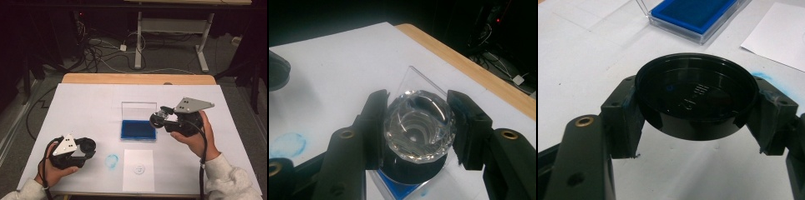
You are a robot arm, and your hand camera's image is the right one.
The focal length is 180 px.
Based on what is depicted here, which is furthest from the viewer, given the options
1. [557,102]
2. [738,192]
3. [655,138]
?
[557,102]

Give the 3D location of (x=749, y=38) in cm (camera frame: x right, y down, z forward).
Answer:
(9.3, -7.4, 21.0)

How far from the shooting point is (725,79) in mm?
100

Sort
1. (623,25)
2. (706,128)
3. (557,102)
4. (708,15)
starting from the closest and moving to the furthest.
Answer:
(706,128) → (557,102) → (708,15) → (623,25)

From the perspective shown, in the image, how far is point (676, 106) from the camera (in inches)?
3.71

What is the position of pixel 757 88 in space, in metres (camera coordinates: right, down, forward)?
(0.040, -0.005, 0.083)

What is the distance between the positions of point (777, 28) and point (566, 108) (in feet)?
0.840

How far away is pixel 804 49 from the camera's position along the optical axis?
0.187m

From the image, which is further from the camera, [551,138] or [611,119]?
[551,138]

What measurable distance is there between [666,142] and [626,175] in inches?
1.56

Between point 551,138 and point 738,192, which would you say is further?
point 551,138

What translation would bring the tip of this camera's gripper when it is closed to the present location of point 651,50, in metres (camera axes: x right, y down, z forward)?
(-0.036, -0.056, 0.114)

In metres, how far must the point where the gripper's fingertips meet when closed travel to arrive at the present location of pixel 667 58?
0.024

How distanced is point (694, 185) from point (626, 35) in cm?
20.3

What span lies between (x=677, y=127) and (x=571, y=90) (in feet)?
0.564

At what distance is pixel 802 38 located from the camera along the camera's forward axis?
0.197m

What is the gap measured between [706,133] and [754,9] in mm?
240

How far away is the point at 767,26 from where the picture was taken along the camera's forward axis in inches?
8.55

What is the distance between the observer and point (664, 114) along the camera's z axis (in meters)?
0.072

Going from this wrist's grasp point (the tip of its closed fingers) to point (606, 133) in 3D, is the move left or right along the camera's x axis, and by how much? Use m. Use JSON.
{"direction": "left", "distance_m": 0.037}

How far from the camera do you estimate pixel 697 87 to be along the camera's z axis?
98 mm

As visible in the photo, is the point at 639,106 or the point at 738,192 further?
the point at 738,192

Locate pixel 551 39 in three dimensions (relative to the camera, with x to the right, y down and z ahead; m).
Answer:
(-0.167, -0.085, 0.264)

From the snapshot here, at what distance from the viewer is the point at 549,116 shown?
186mm

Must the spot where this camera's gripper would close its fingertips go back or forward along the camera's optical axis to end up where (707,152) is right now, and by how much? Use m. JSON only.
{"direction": "forward", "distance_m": 0.036}

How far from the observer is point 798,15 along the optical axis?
0.724ft

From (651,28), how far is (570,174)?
231 millimetres
